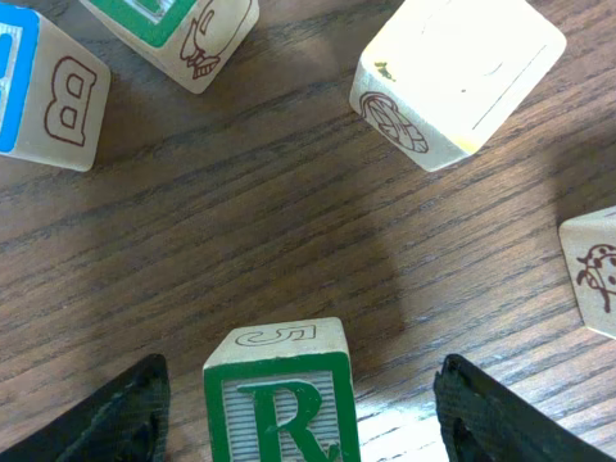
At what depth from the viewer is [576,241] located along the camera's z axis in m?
0.104

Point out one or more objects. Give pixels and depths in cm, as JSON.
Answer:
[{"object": "yellow-faced cube", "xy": [457, 77], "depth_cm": 8.1}]

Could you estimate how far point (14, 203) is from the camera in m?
0.114

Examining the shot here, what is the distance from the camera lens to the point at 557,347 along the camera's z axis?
0.367ft

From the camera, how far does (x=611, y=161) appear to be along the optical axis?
0.111 metres

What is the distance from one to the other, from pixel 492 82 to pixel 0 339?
14.0cm

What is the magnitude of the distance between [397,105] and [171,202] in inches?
2.53

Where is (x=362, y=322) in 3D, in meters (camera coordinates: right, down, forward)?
(0.015, 0.025, 0.113)

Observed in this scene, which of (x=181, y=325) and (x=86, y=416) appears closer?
(x=86, y=416)

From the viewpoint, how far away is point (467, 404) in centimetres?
7.4

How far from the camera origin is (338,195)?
11.2cm

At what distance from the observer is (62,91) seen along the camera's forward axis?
9.4 centimetres

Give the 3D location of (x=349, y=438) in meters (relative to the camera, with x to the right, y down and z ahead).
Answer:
(0.008, 0.041, 0.082)

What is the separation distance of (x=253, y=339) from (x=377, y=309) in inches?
1.38

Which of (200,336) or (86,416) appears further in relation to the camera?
(200,336)

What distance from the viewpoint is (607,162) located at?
11.1 cm
